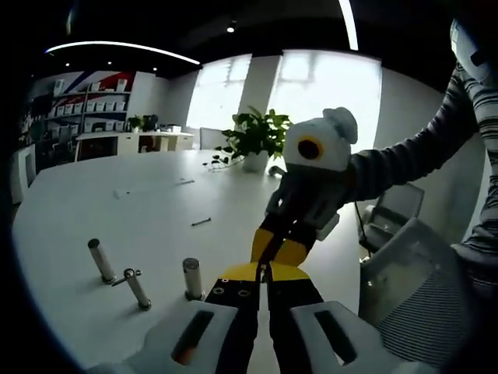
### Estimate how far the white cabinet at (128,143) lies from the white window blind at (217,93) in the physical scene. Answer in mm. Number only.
2222

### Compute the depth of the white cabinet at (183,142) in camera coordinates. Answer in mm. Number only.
2889

